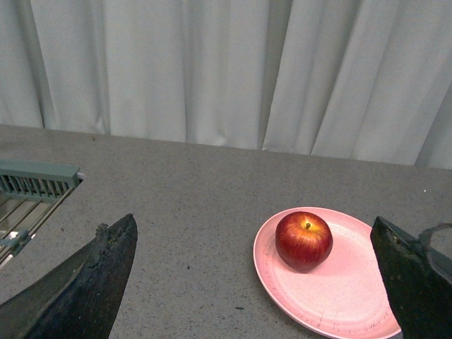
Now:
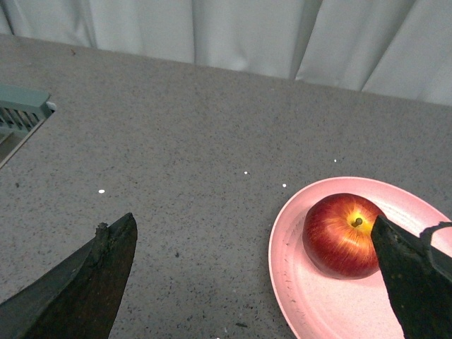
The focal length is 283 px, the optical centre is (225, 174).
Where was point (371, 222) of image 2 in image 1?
[317, 225]
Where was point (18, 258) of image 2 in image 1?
hidden
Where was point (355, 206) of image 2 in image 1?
[305, 217]
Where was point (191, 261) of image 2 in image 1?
[198, 271]
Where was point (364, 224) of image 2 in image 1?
[312, 227]
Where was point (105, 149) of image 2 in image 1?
[126, 202]
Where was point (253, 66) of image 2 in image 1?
[230, 142]
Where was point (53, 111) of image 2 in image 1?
[81, 180]
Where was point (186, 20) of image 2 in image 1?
[180, 113]
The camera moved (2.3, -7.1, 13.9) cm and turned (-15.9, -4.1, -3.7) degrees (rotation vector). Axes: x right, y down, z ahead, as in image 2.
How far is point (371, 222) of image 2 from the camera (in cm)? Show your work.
Match in image 1: (317, 225)
Lens distortion: small
Without the rotation = (317, 225) rotated by (15.9, 4.1, 3.7) degrees = (338, 153)
Parallax in y = 153 - 222 = -69 px
Pixels from centre = 153 - 174 = -21 px
Depth = (focal length * move down - pixels from centre * move ahead) / parallax = (283 * (-7.1) - (-21) * 13.9) / (-69) = (-2009.3 - (-291.9)) / (-69) = -1717.4 / (-69) = 24.9 cm
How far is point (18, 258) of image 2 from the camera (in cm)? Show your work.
Match in image 1: hidden, so can't triangulate
Depth ~ 28.9 cm
